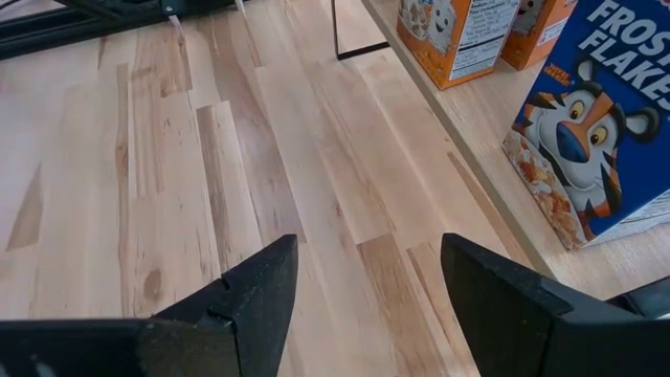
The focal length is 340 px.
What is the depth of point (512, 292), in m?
0.07
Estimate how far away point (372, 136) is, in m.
0.41
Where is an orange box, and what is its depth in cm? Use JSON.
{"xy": [452, 30], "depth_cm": 19.9}
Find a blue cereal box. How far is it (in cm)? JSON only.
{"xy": [587, 141], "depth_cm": 14.2}
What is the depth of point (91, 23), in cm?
52.9
